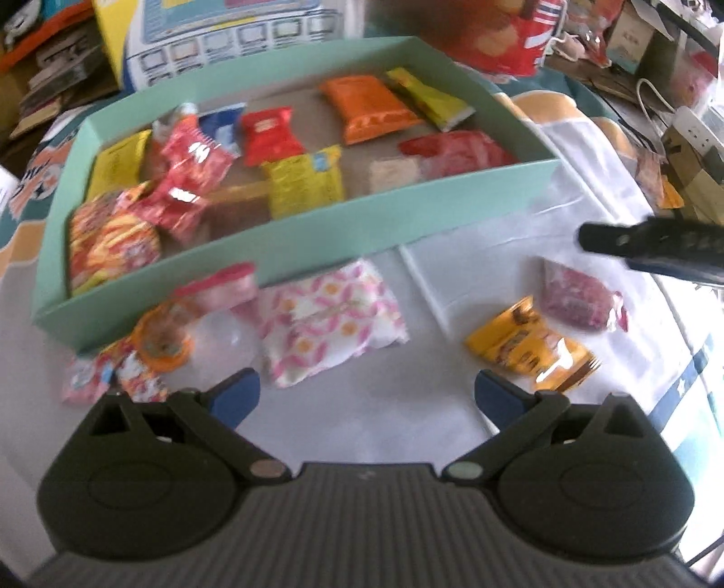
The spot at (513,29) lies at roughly 32 centimetres from the camera.
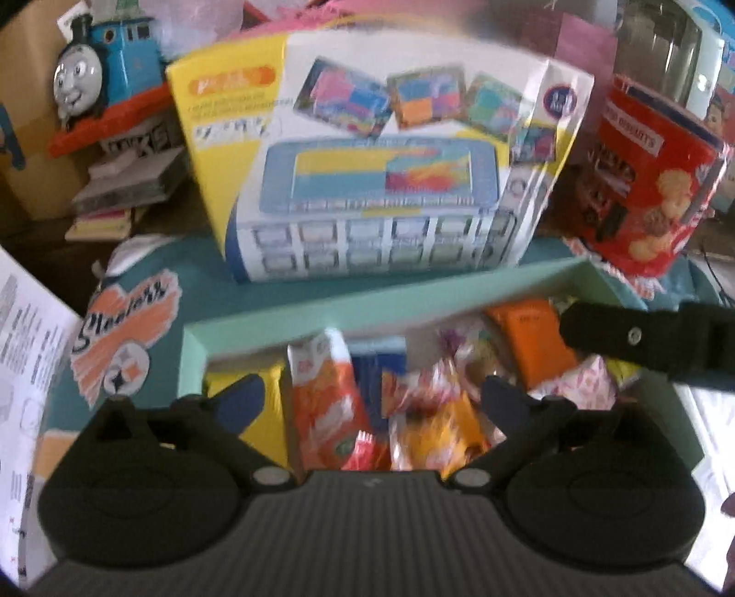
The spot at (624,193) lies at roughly 31 centimetres from the camera.
